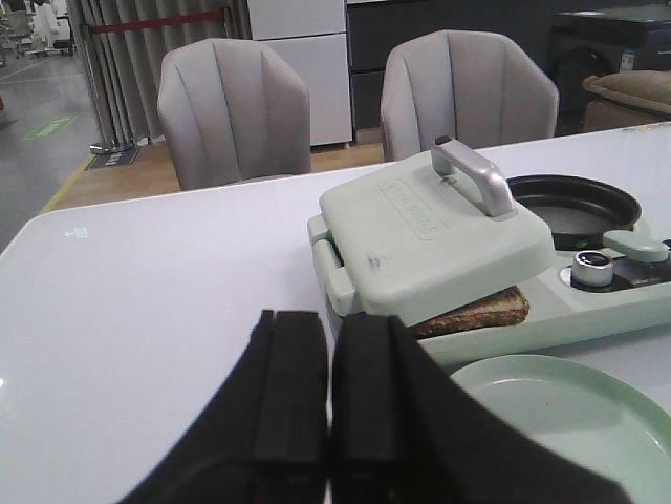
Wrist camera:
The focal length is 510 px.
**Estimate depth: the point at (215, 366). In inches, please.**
The depth is 19.6 in.

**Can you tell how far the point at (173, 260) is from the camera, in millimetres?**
I'd say 697 mm.

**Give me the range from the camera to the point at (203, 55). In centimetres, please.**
Somewhere near 169.1 cm.

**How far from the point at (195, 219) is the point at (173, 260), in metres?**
Approximately 0.127 m.

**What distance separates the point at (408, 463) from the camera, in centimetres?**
Depth: 7.8 cm.

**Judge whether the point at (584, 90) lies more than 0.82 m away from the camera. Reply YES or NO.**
YES.

